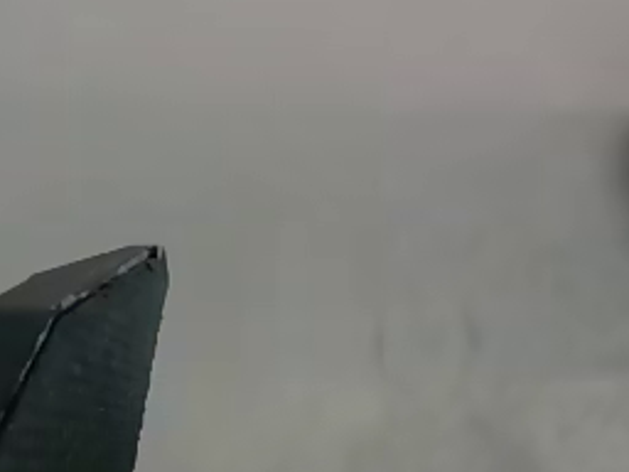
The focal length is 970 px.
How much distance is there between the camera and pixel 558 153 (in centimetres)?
25.9

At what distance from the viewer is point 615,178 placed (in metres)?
0.252

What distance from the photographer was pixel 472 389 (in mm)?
206

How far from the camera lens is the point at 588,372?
209mm

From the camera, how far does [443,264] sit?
9.07 inches

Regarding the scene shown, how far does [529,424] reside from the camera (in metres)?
0.200

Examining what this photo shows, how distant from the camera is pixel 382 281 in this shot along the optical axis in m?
0.226

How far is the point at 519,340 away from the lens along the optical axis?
0.216 m

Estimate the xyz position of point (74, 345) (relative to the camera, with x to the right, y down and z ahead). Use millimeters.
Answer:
(-19, 9, 80)

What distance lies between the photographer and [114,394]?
3.48 inches
